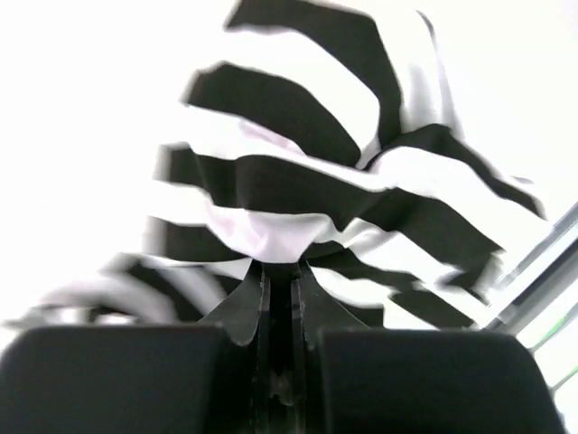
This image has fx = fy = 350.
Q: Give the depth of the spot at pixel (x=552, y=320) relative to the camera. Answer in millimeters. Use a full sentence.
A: The distance between the lens and the spot at pixel (x=552, y=320) is 236 mm.
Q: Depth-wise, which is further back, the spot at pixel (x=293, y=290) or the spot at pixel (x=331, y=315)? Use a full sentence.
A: Ranking the spot at pixel (x=293, y=290) and the spot at pixel (x=331, y=315) by depth, the farther comes out as the spot at pixel (x=293, y=290).
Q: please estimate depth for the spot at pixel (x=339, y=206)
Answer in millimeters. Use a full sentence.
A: The picture puts the spot at pixel (x=339, y=206) at a depth of 144 mm.
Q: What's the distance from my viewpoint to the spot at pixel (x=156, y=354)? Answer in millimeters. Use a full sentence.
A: The camera is separated from the spot at pixel (x=156, y=354) by 32 mm.
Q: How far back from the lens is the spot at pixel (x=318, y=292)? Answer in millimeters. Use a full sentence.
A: The spot at pixel (x=318, y=292) sits 102 mm from the camera.
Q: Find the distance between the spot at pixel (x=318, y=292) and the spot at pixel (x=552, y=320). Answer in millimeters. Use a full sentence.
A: From the spot at pixel (x=318, y=292) to the spot at pixel (x=552, y=320) it is 222 mm.
